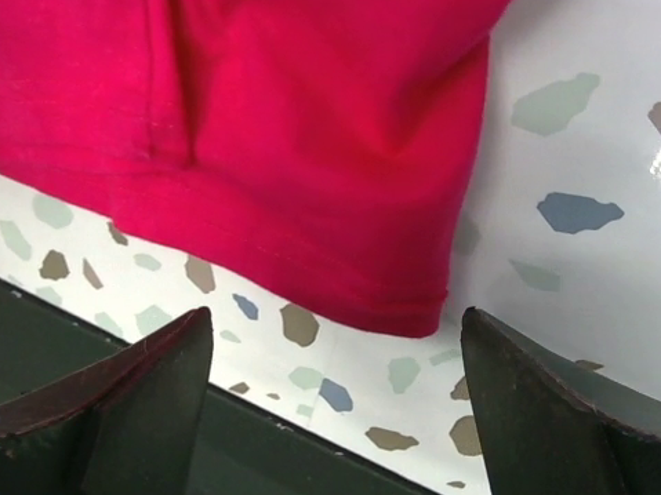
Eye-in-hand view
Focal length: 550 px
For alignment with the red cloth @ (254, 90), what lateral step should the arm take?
Best guess: 0.021 meters left.
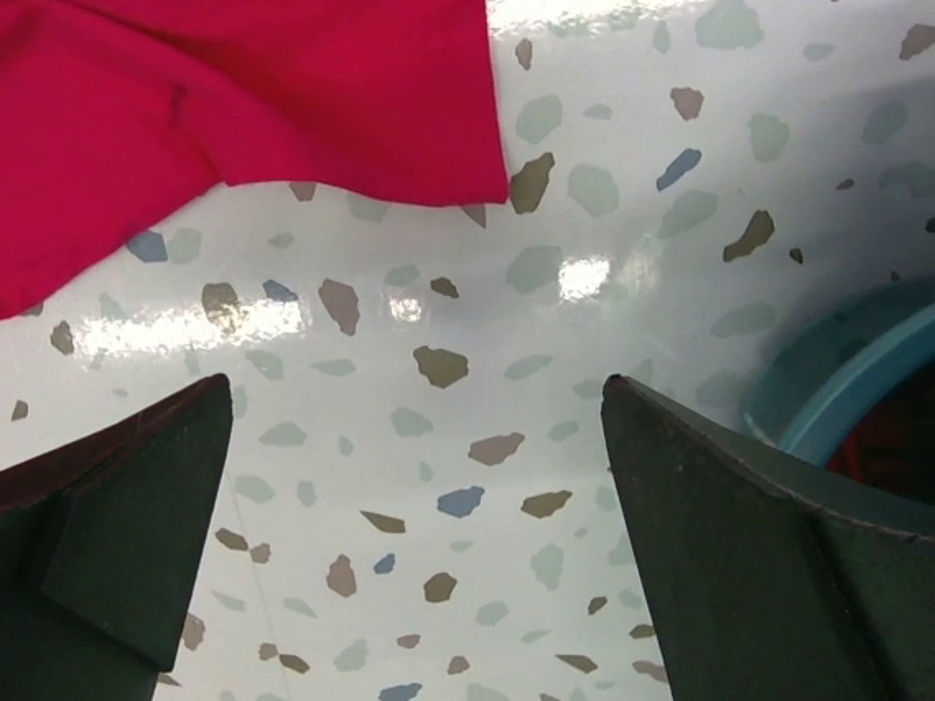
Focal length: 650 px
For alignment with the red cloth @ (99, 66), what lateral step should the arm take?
Best guess: 0.096 meters left.
